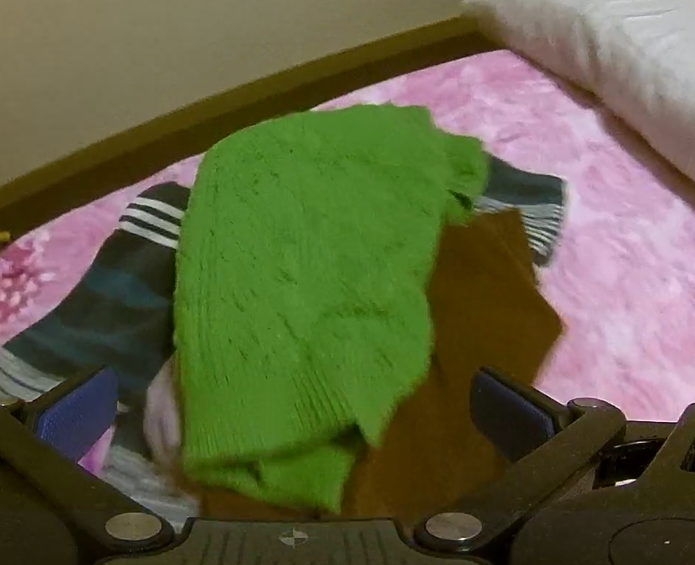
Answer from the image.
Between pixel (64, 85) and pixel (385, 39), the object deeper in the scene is pixel (385, 39).
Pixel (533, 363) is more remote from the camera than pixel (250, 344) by 0.08 m.
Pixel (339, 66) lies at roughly 1.60 m from the camera.
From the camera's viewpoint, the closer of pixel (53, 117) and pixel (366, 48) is pixel (53, 117).
